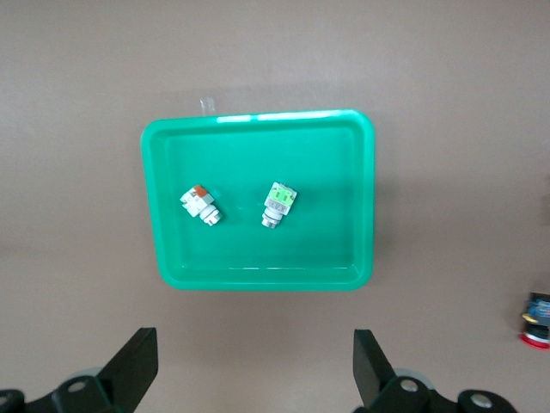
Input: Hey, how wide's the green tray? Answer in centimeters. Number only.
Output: 32.7
